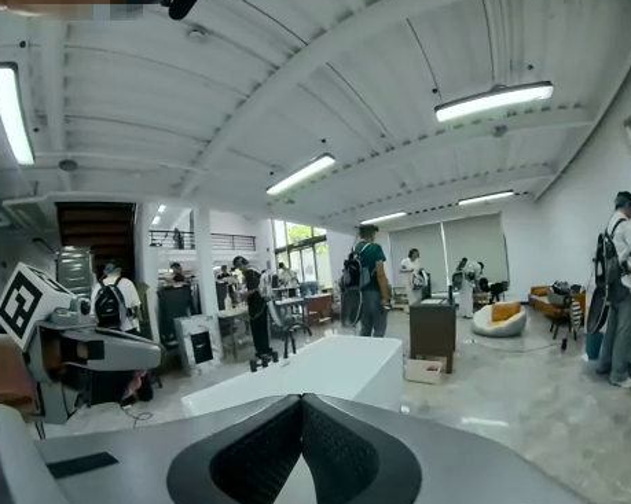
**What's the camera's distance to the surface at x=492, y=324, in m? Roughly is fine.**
2.54 m.

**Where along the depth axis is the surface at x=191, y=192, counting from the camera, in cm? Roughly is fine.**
303 cm.

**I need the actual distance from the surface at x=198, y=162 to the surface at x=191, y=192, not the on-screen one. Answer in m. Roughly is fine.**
0.82 m.

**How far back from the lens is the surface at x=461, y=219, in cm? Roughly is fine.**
455 cm.

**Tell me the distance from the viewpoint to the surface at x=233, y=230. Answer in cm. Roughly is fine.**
457 cm.

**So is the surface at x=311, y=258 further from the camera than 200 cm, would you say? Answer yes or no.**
Yes.

